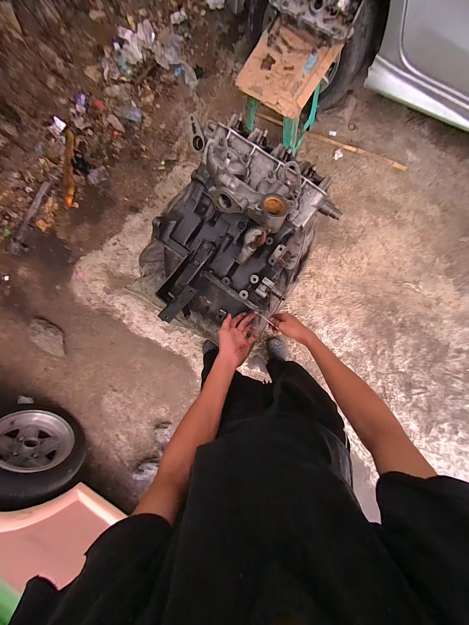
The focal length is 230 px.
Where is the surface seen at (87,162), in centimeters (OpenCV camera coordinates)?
(-85.1, -86.5, 131.2)

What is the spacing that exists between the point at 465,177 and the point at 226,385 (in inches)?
68.41

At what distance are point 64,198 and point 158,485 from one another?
1597 mm

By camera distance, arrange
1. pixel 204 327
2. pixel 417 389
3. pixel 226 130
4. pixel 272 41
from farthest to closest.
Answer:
1. pixel 417 389
2. pixel 272 41
3. pixel 204 327
4. pixel 226 130

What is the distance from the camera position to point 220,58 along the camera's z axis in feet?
4.301

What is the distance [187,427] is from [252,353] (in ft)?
3.073

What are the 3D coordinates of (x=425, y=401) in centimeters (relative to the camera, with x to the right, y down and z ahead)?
(104.6, 48.9, 124.1)

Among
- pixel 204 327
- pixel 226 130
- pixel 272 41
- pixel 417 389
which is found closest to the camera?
pixel 226 130

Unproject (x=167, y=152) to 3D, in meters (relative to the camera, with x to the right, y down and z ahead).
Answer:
(-0.398, -0.947, 1.341)

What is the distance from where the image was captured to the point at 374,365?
1.255 metres

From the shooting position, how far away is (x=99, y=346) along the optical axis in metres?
1.368

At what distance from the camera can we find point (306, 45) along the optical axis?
0.860 metres

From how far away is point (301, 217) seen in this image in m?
0.548

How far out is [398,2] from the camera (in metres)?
0.756

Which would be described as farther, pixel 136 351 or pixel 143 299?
pixel 136 351

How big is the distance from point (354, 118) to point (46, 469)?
2.459 metres

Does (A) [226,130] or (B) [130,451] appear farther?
(B) [130,451]

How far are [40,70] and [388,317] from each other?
2.251 metres

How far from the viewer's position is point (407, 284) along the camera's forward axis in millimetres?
1275

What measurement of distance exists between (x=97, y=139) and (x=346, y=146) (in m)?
1.420

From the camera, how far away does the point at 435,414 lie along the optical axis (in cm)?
124.0

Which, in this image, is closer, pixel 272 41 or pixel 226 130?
pixel 226 130

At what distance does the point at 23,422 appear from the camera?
44.26 inches
